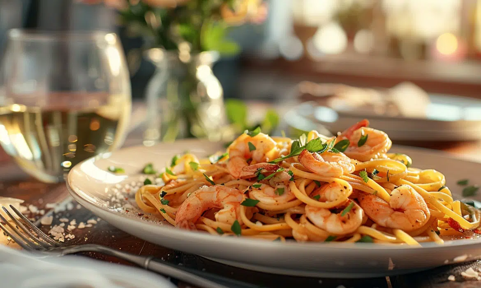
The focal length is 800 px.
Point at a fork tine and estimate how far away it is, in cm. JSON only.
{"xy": [35, 228], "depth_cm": 49.9}
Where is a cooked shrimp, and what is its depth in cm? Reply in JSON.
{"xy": [396, 209], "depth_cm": 48.6}
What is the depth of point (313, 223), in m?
0.47
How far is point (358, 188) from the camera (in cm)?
50.8
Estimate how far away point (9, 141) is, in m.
0.61
